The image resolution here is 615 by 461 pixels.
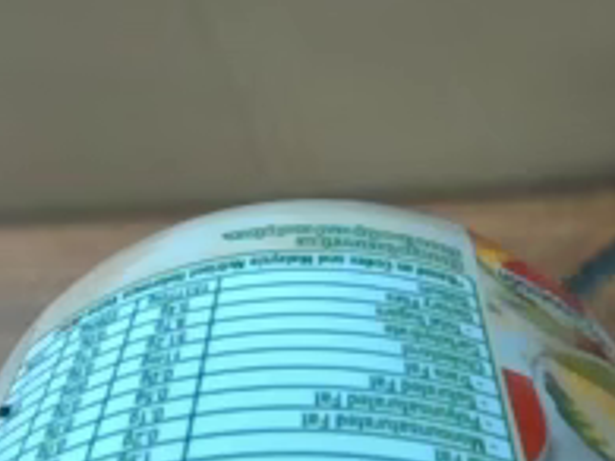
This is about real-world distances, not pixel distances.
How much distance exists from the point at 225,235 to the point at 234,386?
0.065ft

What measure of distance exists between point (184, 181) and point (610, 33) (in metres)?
0.121

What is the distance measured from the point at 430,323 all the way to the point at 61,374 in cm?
3.0

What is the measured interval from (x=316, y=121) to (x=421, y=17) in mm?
46

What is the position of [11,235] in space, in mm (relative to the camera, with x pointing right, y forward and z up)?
(-84, 294, -1)

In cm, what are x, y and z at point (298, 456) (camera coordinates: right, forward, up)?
(-0.1, 7.0, -1.5)

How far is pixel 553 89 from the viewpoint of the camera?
0.768ft

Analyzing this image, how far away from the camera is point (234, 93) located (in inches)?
9.59

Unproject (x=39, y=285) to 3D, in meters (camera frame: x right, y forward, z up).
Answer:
(-0.073, 0.284, -0.015)

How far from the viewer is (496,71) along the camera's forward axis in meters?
0.230

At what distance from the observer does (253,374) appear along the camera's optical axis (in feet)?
0.251

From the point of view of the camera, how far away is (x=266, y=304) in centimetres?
8.3

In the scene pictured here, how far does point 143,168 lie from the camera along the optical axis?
10.79 inches

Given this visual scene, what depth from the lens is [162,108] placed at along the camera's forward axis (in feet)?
0.823

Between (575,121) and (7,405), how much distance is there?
0.185 meters

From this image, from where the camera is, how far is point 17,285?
285 mm

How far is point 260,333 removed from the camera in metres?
0.080

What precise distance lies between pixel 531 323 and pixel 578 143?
0.174m
